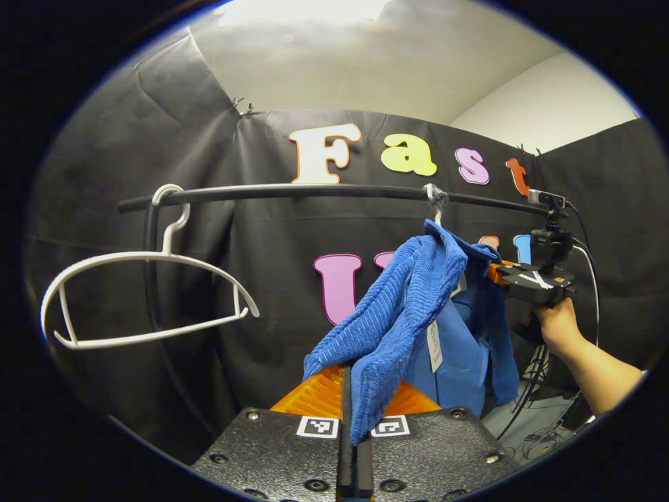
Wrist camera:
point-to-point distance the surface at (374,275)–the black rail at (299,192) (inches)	19.4
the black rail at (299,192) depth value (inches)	9.0
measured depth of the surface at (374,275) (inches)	26.3
